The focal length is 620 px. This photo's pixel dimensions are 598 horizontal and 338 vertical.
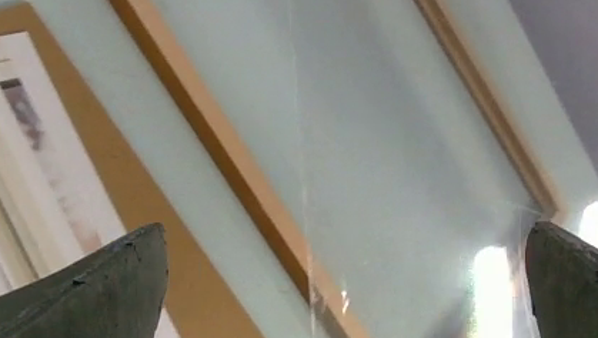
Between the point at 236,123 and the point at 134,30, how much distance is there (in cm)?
9.5

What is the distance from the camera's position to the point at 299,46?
20.44 inches

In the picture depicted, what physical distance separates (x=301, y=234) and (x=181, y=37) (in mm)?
169

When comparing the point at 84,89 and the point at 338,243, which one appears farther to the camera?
the point at 338,243

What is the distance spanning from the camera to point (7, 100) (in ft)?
1.213

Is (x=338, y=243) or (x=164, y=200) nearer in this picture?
(x=164, y=200)

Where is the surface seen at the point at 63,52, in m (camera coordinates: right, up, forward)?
(-0.148, 0.074, 0.400)

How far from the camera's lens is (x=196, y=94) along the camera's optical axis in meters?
0.430

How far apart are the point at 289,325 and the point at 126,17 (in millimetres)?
239

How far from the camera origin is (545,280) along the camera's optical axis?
0.427 feet

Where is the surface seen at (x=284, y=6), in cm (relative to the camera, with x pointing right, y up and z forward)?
(-1.1, 13.9, 52.8)

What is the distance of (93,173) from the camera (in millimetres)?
386

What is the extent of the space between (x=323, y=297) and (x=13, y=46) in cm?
26.4

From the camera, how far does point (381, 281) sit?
1.600 ft

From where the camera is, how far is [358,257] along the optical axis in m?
0.484

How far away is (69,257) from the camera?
0.361 meters

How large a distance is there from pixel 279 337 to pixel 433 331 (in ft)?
0.484

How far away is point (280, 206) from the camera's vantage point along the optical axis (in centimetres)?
44.5

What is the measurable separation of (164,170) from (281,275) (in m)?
0.111

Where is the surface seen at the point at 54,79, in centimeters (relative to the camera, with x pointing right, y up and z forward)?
(-14.9, 5.6, 39.1)

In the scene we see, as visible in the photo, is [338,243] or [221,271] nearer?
[221,271]
